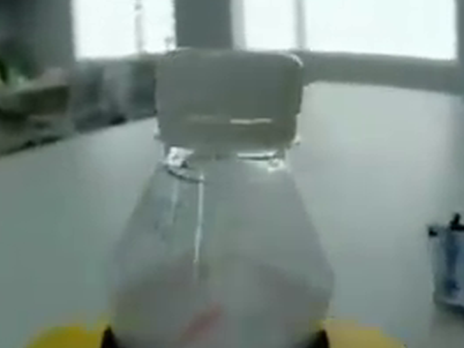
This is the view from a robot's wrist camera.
sensor-to-white cap located at (x=221, y=99) distance:
7.2 centimeters
the white cap located at (x=221, y=99) span:
2.9 centimeters
the white cap located at (x=221, y=99) width across:
2.0 centimeters
